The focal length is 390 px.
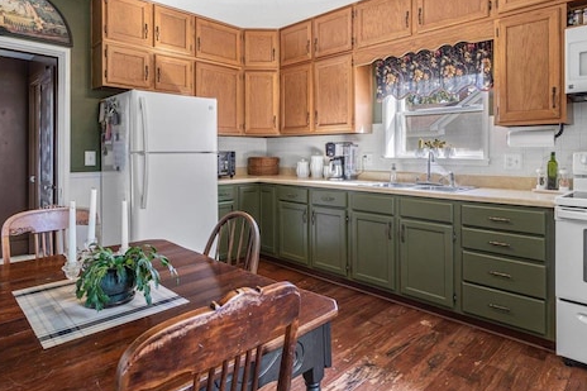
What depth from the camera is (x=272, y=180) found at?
4016mm

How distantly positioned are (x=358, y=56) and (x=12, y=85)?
3889mm

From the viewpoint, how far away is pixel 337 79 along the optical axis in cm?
370

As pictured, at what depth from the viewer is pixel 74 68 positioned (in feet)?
11.2

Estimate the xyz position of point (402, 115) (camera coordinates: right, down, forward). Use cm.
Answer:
(105, -76, 363)

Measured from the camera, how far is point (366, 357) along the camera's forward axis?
2.30m

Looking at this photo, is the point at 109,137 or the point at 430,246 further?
the point at 109,137

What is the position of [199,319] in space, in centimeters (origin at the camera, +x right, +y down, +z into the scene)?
(-15, 20, 66)

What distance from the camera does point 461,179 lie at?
10.5ft

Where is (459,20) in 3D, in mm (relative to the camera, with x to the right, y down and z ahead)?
(1247, -1307, 2782)

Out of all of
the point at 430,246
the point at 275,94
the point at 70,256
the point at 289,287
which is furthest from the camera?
the point at 275,94

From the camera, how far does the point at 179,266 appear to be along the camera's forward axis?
1632 millimetres

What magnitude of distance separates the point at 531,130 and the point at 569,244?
3.03 ft

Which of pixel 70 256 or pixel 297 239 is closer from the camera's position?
pixel 70 256

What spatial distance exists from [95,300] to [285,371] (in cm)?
65

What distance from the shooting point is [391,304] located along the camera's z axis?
3056mm

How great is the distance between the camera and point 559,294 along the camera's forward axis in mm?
2189

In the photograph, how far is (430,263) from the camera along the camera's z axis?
110 inches

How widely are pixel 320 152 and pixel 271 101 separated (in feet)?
2.59

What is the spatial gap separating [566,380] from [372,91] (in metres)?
2.69

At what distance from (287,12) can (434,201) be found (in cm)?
236

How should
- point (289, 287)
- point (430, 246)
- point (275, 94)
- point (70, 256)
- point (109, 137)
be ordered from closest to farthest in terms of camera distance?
point (289, 287)
point (70, 256)
point (430, 246)
point (109, 137)
point (275, 94)
